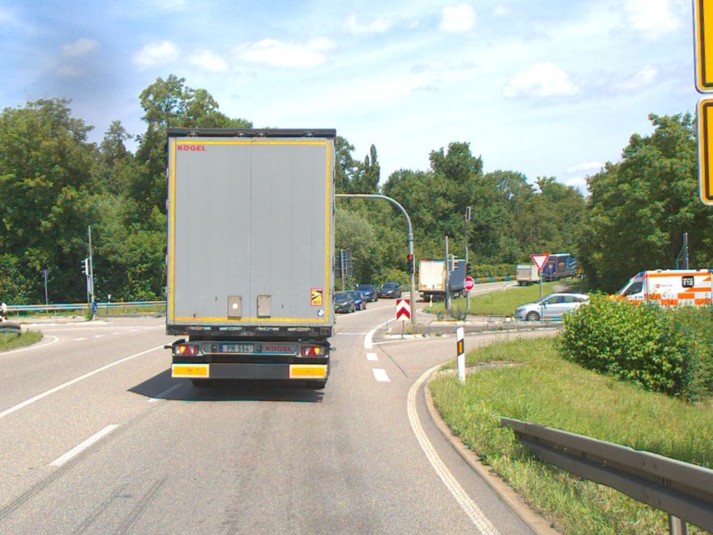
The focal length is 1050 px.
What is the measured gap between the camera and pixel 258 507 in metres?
7.77

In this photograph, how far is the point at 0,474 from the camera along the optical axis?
926cm

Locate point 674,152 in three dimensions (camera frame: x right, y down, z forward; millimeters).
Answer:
(2367, -814, 8132)

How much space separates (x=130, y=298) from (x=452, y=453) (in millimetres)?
70064

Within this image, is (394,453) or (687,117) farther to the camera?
(394,453)

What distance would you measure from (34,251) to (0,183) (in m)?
5.13

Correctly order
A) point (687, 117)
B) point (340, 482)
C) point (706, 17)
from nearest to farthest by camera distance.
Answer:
1. point (706, 17)
2. point (687, 117)
3. point (340, 482)

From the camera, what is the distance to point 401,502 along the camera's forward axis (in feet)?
26.6

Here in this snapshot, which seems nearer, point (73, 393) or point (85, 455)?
point (85, 455)

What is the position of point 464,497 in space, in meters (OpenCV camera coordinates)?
(0.86, 1.74, 8.41)

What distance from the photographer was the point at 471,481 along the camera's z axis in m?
9.26

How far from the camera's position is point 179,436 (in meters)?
12.0

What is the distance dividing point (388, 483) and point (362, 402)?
7.02m

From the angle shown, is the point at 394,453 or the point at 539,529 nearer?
the point at 539,529

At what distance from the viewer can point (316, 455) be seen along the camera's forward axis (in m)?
10.6

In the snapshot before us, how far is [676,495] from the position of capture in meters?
6.01

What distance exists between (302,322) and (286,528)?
8567 millimetres

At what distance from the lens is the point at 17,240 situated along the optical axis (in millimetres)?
74033

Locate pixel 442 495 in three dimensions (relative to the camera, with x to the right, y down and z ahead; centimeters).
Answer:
(69, 174, 850)

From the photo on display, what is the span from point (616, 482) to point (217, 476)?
3.50 meters

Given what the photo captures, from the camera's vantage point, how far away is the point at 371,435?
1225 cm

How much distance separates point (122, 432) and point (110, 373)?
9.37 m

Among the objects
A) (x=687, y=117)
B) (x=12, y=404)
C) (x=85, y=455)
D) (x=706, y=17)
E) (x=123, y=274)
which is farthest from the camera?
(x=123, y=274)
